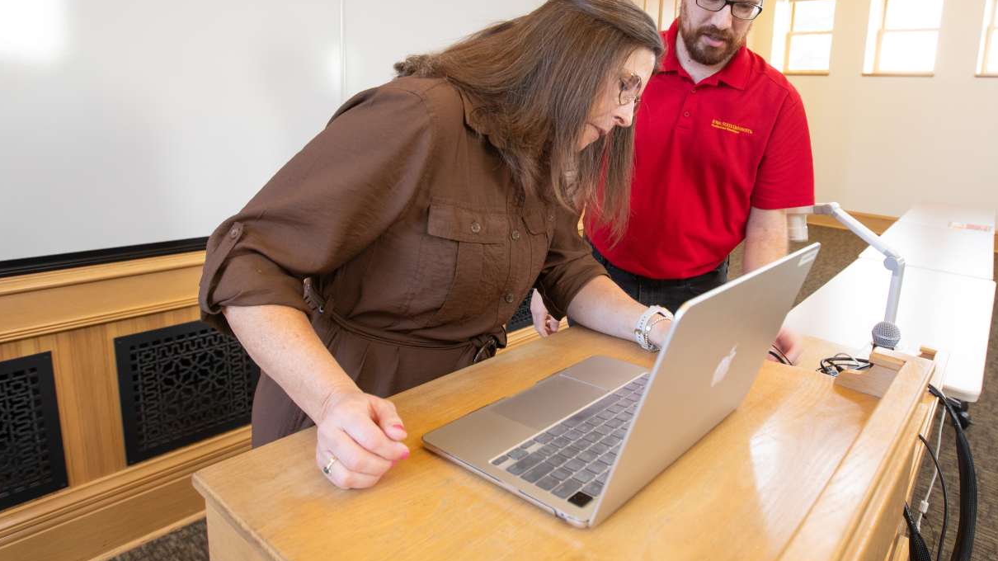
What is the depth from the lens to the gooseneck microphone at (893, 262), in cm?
106.5
